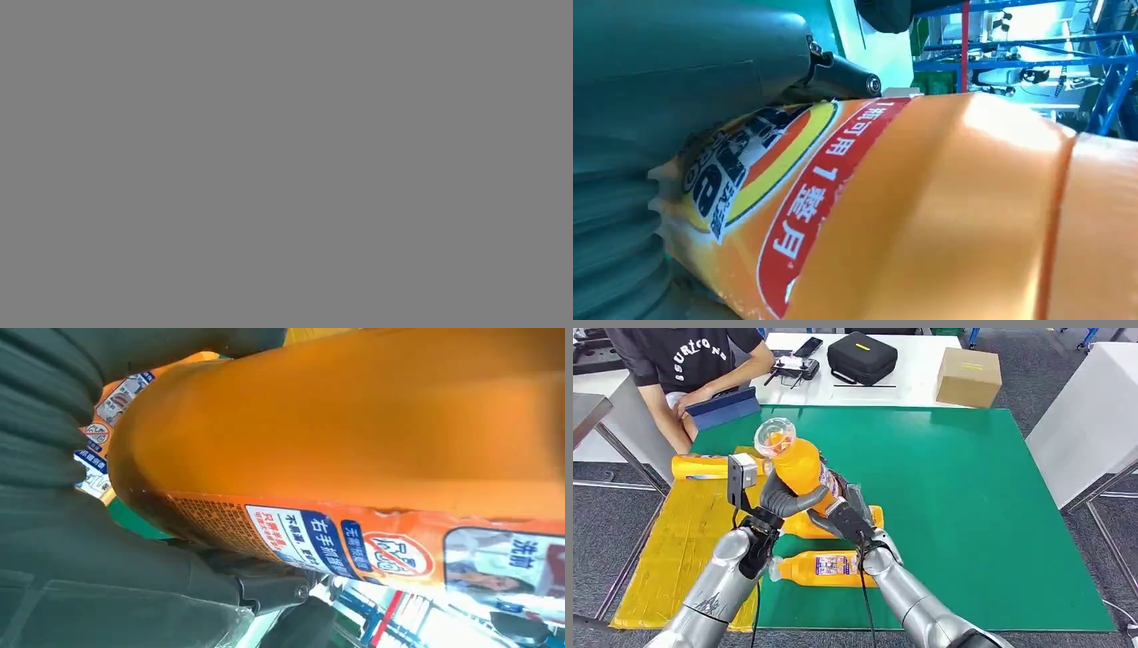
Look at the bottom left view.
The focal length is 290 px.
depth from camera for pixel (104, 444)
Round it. 20 cm
